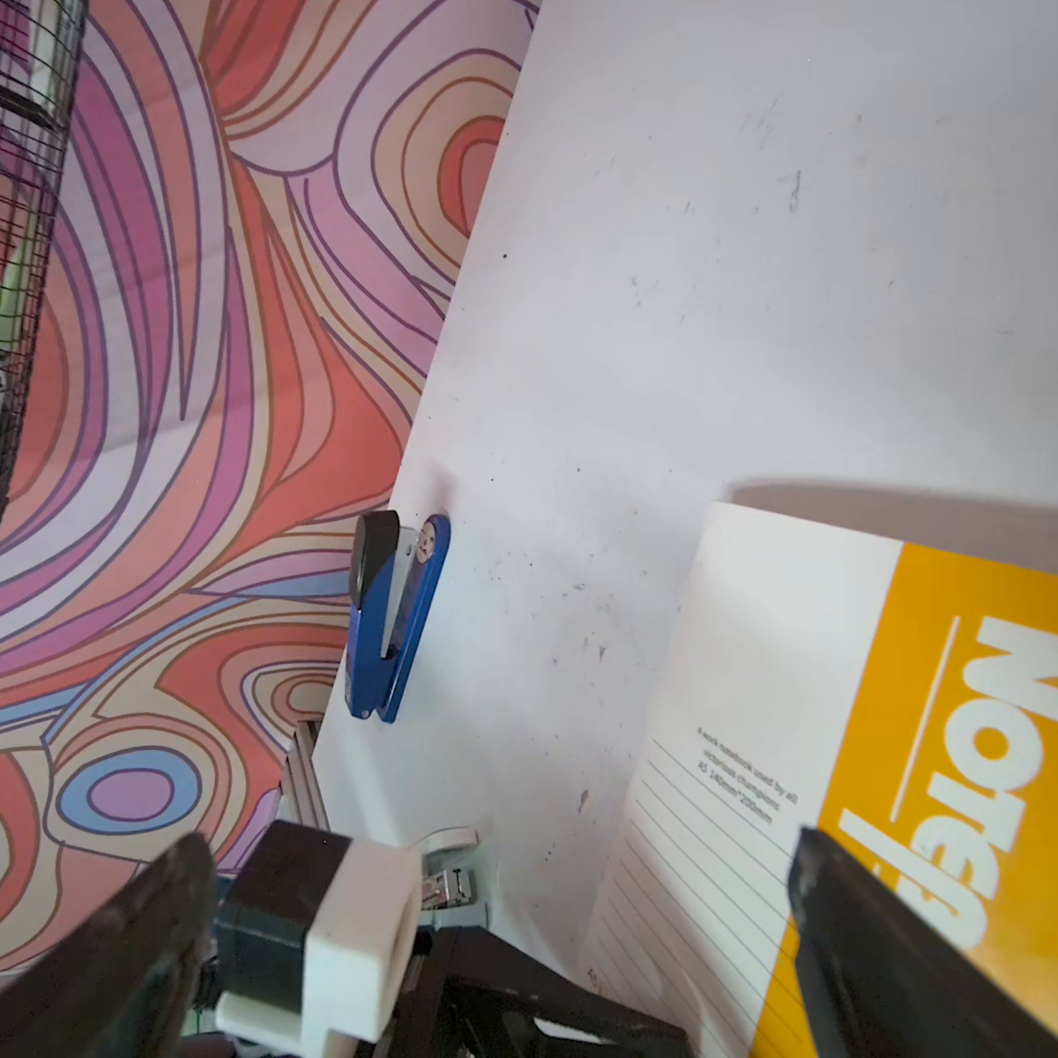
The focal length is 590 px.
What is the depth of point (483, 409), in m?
0.426
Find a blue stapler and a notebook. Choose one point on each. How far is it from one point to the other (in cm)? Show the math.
Blue stapler: pixel (396, 556), depth ≈ 41.9 cm
Notebook: pixel (989, 718), depth ≈ 15.9 cm
Difference across the image ≈ 21.2 cm
Depth difference = 41.9 − 15.9 = 26.0 cm
Distance = √(difference across the image² + depth difference²) = √(21.2² + 26.0²) = 33.5 cm
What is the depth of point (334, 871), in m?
0.164
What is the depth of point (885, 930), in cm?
7.2
